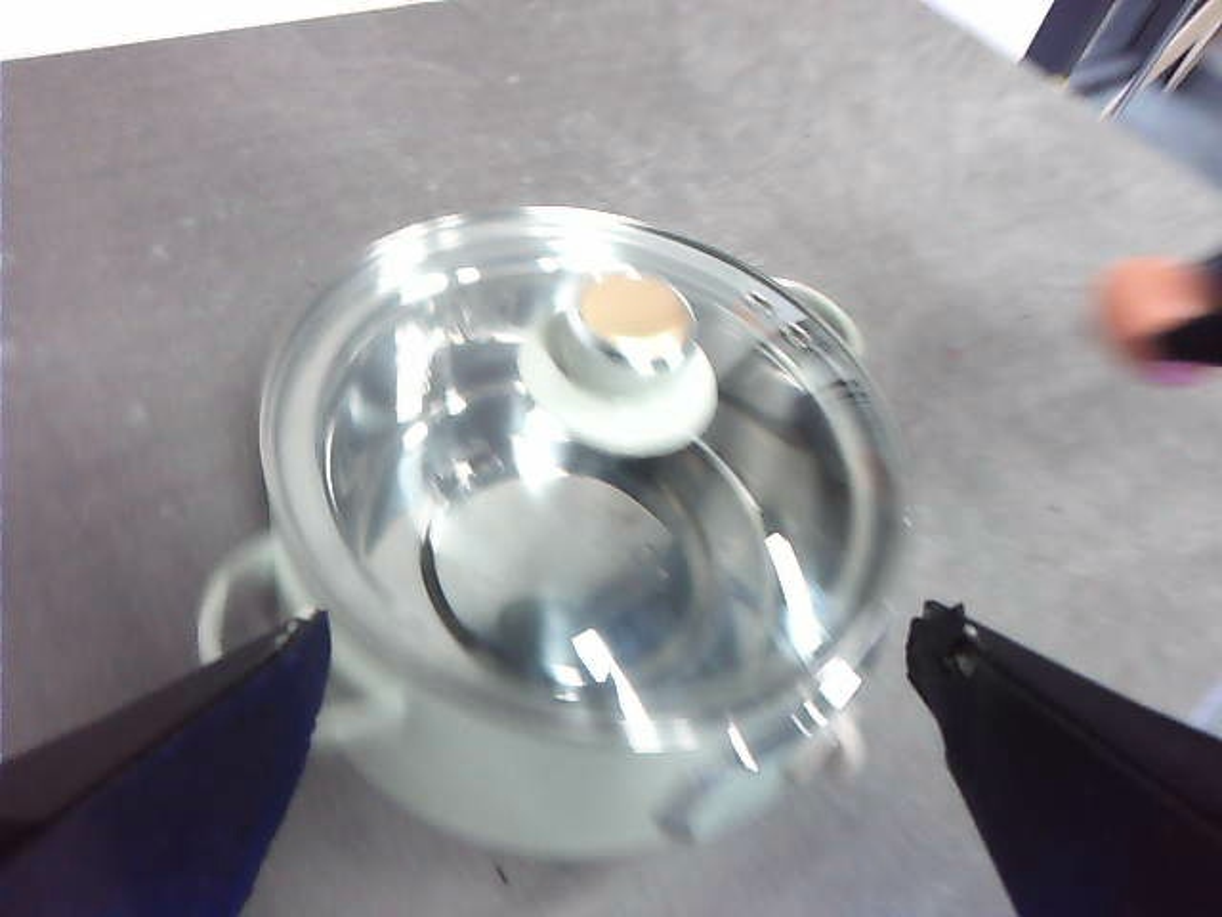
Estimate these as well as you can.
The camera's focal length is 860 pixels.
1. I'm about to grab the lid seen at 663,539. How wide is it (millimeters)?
about 235 millimeters
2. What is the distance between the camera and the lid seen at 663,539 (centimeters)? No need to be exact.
about 44 centimeters
